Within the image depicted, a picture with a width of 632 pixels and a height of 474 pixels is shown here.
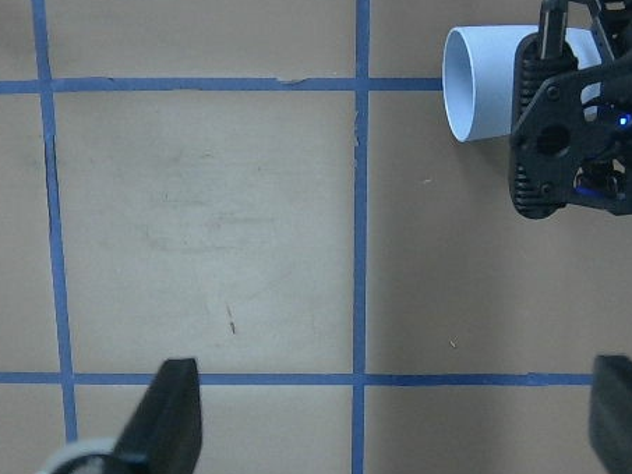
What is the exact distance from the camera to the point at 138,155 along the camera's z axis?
0.505 m

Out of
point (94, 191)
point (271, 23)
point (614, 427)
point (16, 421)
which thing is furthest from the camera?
point (16, 421)

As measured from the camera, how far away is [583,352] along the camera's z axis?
0.519m

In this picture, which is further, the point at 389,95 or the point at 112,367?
the point at 112,367

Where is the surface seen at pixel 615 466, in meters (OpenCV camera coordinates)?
(0.060, 0.046, 0.130)

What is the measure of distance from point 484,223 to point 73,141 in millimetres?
322

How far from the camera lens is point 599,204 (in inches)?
10.95

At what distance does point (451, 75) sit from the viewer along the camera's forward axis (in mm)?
457

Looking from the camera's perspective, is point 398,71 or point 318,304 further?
point 318,304

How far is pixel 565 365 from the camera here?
52.2 cm

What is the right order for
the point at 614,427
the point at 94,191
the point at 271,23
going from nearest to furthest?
the point at 614,427, the point at 271,23, the point at 94,191

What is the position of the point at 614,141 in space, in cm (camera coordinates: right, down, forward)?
(12.5, -4.0, 26.6)

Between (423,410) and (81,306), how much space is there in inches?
11.38

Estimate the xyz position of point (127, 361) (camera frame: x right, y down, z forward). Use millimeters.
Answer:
(-153, 101, 544)

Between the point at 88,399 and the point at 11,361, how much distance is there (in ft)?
0.226

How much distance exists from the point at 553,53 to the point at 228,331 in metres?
0.340

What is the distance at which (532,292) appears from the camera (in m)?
0.510

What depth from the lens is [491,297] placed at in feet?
1.684

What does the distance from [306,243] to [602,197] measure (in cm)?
27.1

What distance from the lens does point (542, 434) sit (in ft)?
1.761

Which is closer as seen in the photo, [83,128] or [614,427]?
[614,427]

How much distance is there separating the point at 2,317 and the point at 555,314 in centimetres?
44.4

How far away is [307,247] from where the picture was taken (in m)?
0.513
